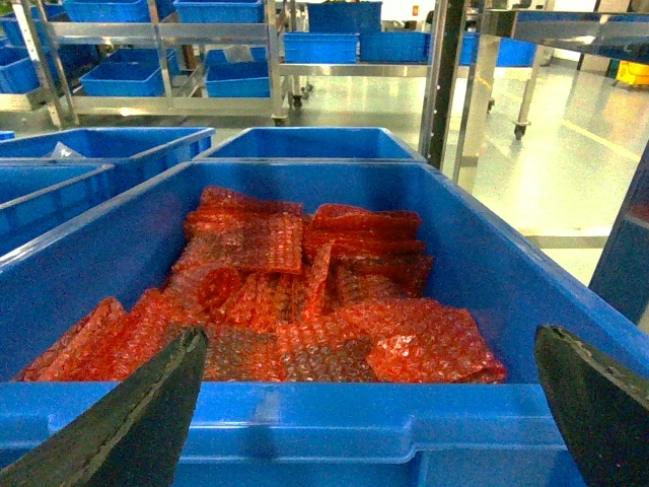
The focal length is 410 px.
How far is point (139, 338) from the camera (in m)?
0.27
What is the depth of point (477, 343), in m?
0.30
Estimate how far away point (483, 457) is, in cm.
15.2
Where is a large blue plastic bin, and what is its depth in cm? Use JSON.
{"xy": [267, 142], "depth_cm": 98.4}
